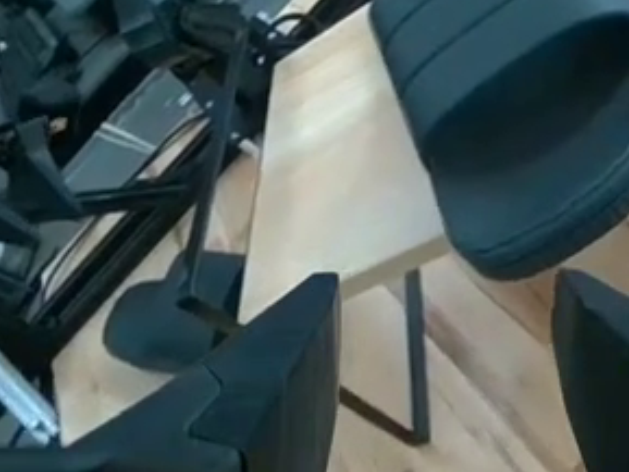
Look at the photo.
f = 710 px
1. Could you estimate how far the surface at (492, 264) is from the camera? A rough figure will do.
Depth: 22cm.
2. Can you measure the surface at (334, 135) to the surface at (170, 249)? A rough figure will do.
Approximately 43cm.
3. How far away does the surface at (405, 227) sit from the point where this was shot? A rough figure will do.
Roughly 29cm from the viewpoint.
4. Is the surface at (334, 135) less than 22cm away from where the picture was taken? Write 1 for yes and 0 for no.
0
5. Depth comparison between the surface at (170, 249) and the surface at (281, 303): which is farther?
It's the surface at (170, 249).
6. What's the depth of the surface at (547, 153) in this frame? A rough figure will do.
Maybe 22cm.
